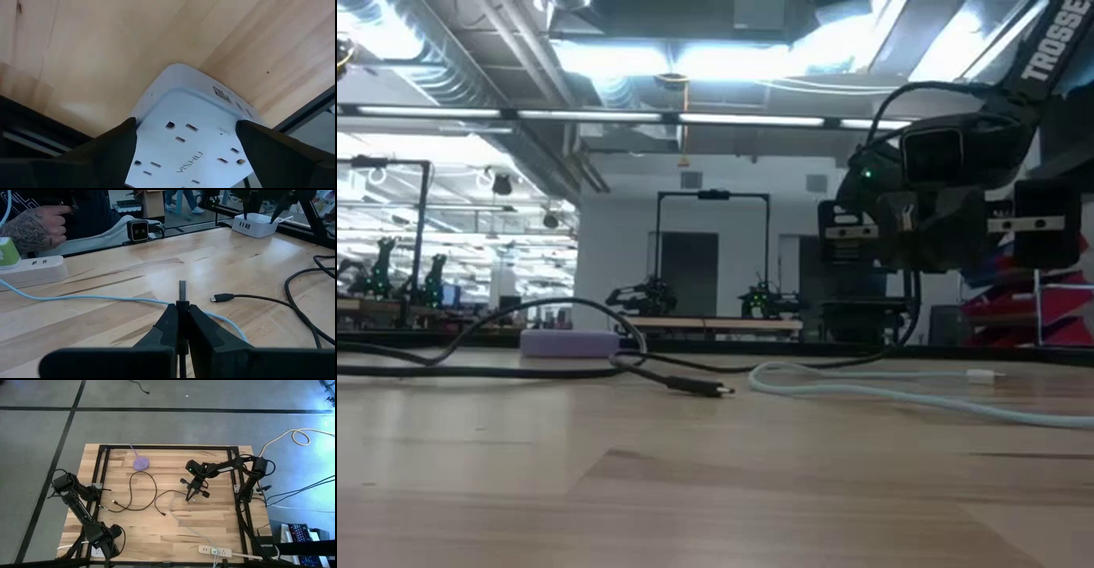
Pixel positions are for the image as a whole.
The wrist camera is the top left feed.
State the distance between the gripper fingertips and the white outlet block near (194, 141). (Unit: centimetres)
1.3 cm
